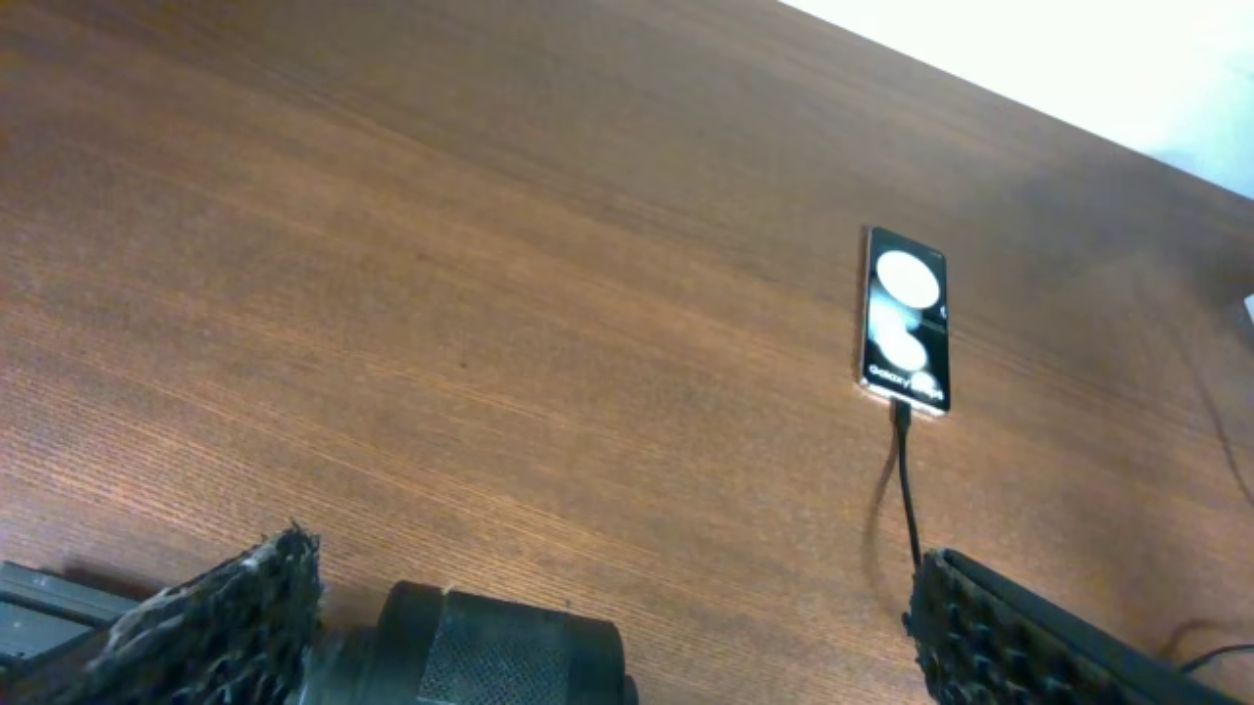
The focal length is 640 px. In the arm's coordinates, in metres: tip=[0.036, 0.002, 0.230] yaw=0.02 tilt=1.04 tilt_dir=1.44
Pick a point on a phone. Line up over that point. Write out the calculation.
Phone: at (904, 369)
Where the gripper would land: (489, 693)
Error right in the picture ≈ 0.272 m
Error up in the picture ≈ 0.218 m
Picture right, in the arm's axes = (cos(yaw), sin(yaw)) = (cos(0.02), sin(0.02)) = (1.000, 0.020)
Picture up, in the arm's axes = (-sin(yaw), cos(yaw)) = (-0.020, 1.000)
Move = error right × picture right + error up × picture up = 0.272 × (1.000, 0.020) + 0.218 × (-0.020, 1.000) = (0.268, 0.223) m
New position = tip + move = (0.036, 0.002) + (0.268, 0.223) = (0.304, 0.225) m
Length of the move = √(0.268² + 0.223²) = 0.349 m
Lined up to begin with (within 0.02 m)? 0.349 ≥ 0.02, so no
